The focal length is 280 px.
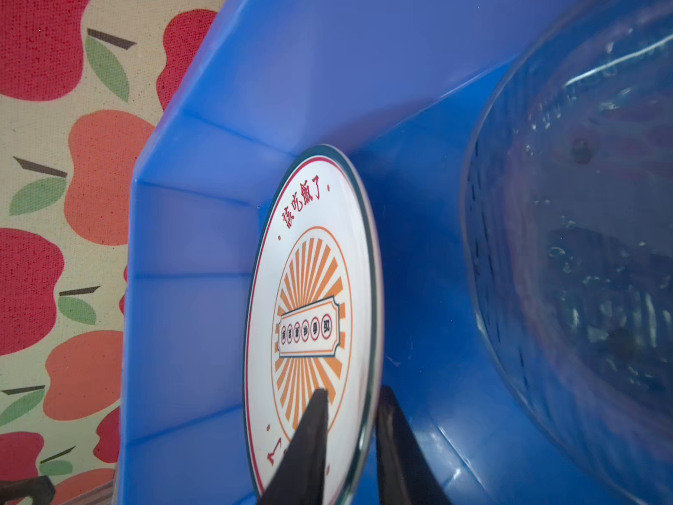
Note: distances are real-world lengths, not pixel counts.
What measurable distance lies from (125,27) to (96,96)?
0.289ft

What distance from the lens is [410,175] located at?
15.1 centimetres

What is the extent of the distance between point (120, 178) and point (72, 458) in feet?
1.772

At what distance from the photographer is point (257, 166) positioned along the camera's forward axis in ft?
0.634

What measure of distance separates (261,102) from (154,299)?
0.489 feet

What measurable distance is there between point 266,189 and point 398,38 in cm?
15.0

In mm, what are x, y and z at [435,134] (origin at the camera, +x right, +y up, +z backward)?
(51, 56, -139)

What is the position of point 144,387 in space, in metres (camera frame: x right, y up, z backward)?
(-0.123, -0.081, -0.191)

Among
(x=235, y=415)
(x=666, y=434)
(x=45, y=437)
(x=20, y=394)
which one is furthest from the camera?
(x=45, y=437)

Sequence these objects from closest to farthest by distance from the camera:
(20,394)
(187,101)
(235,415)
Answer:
(187,101) → (235,415) → (20,394)

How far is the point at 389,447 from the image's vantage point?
69 mm

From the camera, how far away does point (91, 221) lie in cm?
42.7

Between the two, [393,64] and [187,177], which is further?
[187,177]

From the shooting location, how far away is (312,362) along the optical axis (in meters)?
0.148

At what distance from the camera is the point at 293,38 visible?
10.1cm

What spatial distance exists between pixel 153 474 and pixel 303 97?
8.93 inches

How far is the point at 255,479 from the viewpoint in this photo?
180mm

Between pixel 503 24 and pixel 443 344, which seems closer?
pixel 503 24

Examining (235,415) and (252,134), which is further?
(235,415)

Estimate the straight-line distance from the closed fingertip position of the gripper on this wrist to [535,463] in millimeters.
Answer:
78

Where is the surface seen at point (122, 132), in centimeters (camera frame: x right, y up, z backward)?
(-29.7, 15.6, -40.1)

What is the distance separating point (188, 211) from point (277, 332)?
0.113m

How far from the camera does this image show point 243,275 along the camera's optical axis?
246 mm

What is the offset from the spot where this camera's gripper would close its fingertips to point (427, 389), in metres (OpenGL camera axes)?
(0.041, -0.016, -0.041)

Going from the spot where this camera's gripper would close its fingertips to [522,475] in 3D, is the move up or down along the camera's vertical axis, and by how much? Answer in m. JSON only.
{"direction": "down", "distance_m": 0.034}

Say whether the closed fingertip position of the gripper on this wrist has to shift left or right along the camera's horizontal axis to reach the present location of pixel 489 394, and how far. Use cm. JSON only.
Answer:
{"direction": "right", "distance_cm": 6.1}

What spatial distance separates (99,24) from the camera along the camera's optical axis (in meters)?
0.343
